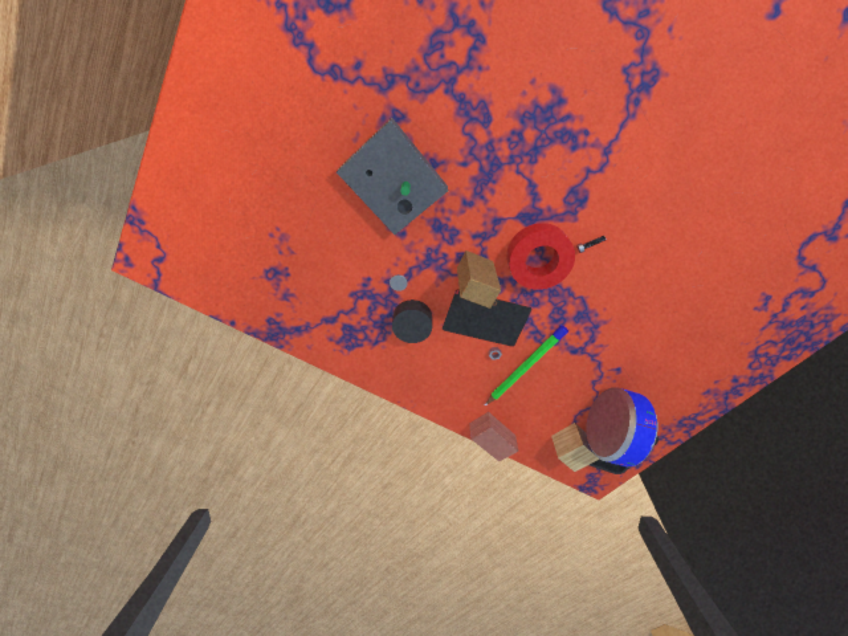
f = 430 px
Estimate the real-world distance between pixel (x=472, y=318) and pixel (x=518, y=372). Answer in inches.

3.5 inches

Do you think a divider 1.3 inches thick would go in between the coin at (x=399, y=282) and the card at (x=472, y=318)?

Yep

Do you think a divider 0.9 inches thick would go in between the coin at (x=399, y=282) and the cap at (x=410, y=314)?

Nope

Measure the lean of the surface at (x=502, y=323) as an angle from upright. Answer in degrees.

90 deg

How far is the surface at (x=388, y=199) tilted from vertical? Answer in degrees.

90 deg

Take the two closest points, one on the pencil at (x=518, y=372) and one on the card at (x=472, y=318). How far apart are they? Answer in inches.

0.9 inches

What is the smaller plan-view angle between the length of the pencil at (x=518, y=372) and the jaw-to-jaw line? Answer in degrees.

57 deg

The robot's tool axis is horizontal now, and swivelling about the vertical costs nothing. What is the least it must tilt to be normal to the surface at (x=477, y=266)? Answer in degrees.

0 deg

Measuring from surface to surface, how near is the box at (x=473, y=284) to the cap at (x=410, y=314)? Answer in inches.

2.1 inches

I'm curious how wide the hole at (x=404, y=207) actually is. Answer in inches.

0.5 inches

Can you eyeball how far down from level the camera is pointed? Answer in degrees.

57 deg

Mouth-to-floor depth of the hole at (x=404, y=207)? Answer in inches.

0.4 inches

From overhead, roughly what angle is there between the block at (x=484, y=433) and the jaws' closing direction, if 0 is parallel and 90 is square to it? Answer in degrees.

47 deg

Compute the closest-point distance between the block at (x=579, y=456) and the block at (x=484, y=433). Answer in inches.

1.9 inches

